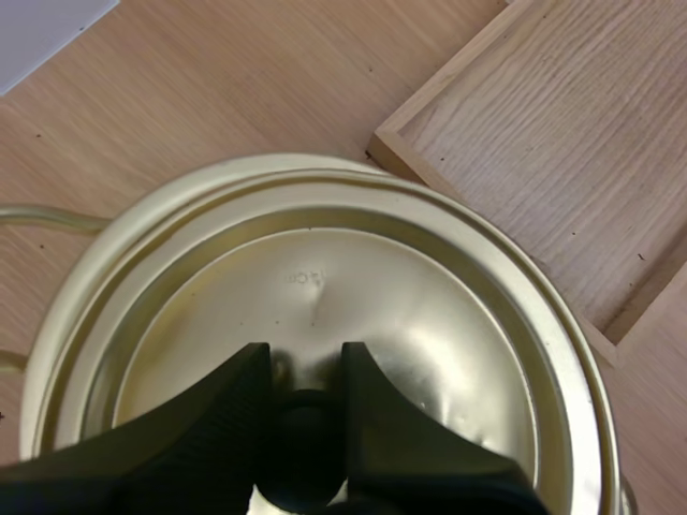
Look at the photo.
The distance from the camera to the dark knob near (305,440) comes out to 11.4 cm.
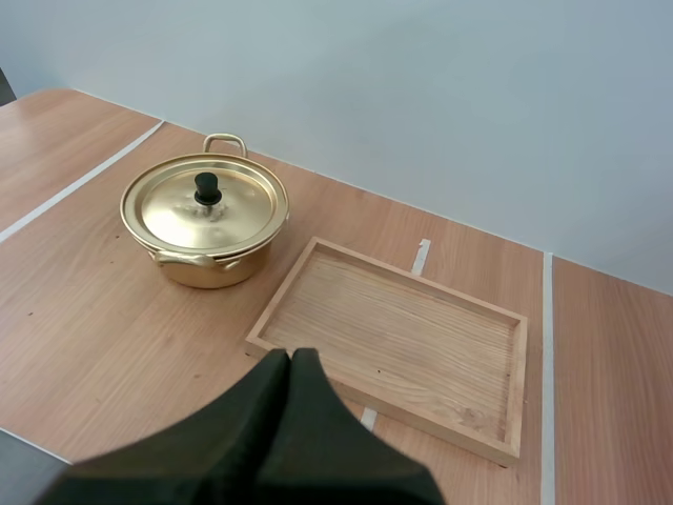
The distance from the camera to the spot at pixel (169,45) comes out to 55.1 cm.
